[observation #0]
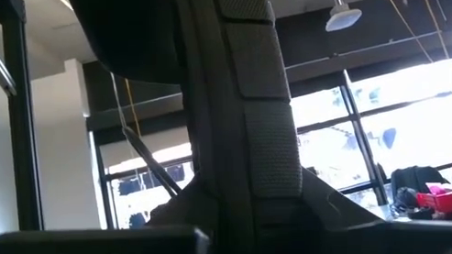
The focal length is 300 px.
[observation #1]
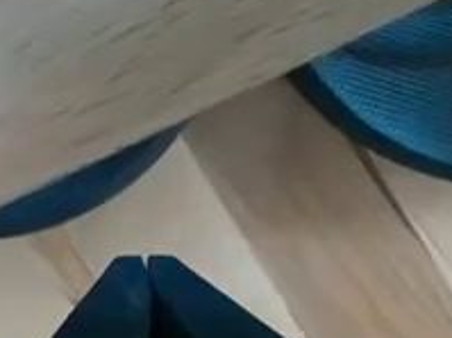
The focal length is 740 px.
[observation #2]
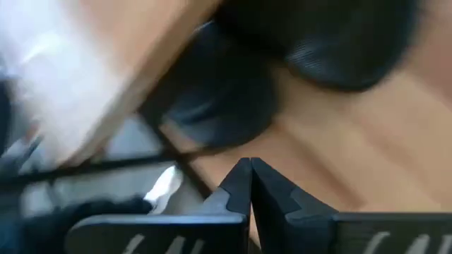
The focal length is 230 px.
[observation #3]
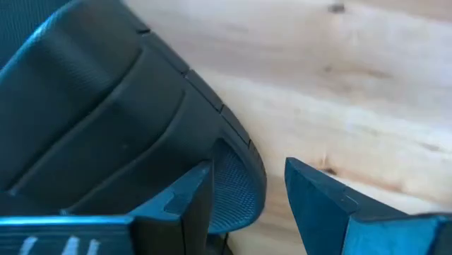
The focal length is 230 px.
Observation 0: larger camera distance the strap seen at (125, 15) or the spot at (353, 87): the spot at (353, 87)
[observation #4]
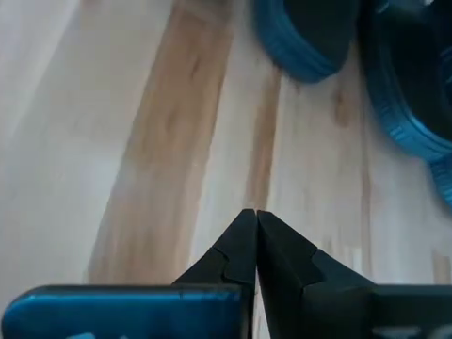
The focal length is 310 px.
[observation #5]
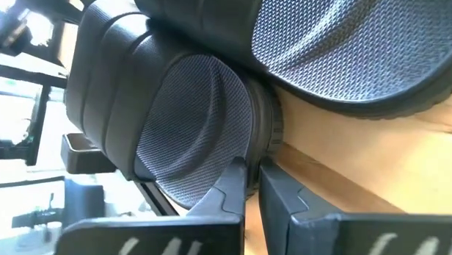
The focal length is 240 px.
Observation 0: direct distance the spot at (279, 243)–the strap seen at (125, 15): 0.4ft
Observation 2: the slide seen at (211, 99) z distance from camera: 0.7ft
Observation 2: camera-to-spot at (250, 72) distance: 0.6ft
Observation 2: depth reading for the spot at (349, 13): 0.6ft
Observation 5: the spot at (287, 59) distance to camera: 0.4ft
